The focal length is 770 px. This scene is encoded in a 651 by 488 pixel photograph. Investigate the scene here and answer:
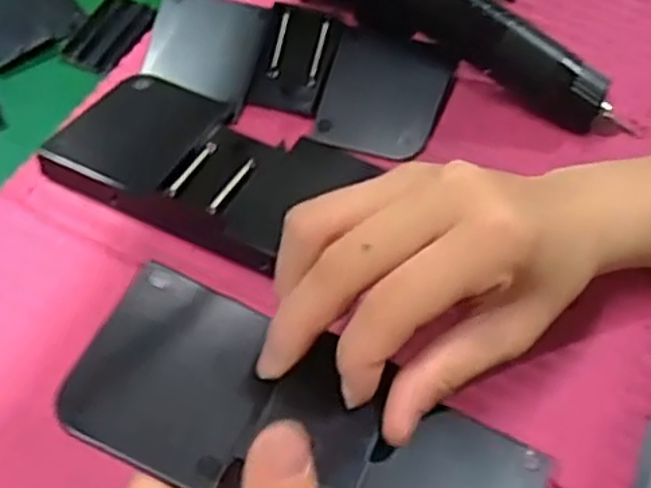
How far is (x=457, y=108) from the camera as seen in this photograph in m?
0.402

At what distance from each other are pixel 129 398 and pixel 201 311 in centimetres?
4.1

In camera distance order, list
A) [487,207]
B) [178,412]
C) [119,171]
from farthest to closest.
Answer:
1. [119,171]
2. [178,412]
3. [487,207]

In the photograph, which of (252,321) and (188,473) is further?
(252,321)

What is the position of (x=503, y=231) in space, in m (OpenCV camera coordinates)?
(0.057, -0.004, 0.237)

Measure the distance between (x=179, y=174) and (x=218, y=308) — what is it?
11.0cm

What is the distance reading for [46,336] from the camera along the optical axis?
366 mm

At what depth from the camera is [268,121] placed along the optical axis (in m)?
0.412

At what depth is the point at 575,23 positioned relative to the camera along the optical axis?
0.429 meters

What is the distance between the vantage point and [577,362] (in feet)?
1.100

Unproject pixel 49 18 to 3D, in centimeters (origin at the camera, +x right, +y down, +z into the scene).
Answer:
(-15.6, -13.0, 46.1)

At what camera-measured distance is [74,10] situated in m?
0.469

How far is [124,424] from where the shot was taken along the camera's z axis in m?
0.257

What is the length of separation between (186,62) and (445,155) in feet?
0.479

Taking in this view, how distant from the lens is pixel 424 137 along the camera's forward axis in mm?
398

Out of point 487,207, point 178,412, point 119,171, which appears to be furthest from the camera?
point 119,171

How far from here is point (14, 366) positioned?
360mm

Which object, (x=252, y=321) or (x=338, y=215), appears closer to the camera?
(x=338, y=215)

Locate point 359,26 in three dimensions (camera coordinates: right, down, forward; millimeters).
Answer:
(20, -122, 426)

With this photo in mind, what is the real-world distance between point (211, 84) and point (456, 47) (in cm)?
13.0

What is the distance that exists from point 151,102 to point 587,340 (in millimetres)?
248

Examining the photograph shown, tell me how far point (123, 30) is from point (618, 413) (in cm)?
34.1

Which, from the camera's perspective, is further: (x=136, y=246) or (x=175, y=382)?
(x=136, y=246)
